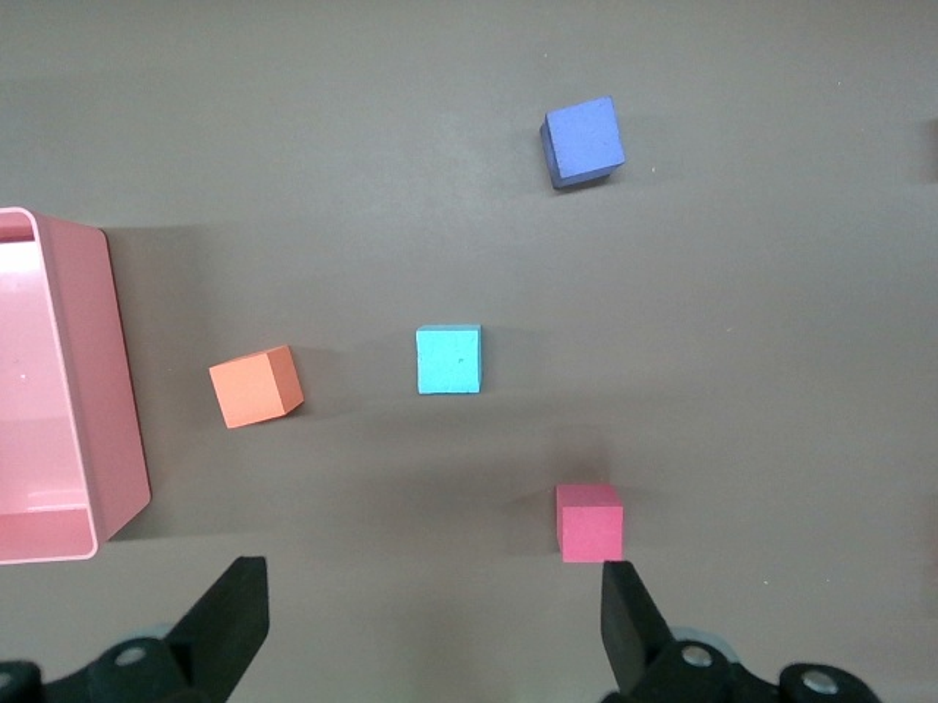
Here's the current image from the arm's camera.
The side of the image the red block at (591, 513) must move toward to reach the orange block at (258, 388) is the left.
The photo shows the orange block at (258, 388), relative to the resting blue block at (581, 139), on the left.
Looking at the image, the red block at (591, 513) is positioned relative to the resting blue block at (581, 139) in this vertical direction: down.
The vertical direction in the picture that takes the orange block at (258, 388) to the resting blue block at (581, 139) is up.
